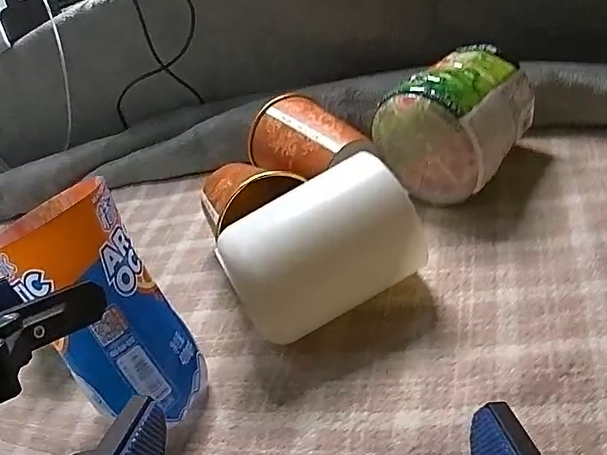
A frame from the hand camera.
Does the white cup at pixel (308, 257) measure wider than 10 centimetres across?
no

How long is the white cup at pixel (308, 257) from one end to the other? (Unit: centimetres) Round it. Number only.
10

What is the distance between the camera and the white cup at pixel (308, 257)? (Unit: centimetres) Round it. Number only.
24

